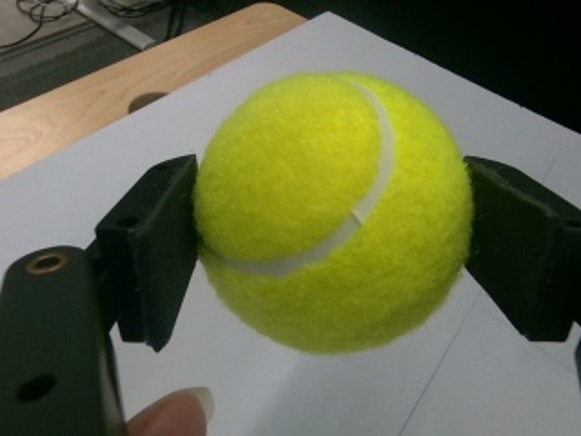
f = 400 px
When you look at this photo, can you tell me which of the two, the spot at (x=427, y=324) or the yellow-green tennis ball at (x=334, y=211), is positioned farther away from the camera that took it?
The spot at (x=427, y=324), it's more distant.
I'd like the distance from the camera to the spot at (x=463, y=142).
Somewhere near 13.9 inches.
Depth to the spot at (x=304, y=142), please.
I'd say 2.5 inches.
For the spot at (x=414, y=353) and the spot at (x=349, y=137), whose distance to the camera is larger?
The spot at (x=414, y=353) is farther.
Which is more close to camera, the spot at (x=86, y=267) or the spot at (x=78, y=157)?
The spot at (x=86, y=267), it seems.
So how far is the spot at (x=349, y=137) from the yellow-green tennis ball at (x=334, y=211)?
roughly 0.5 inches
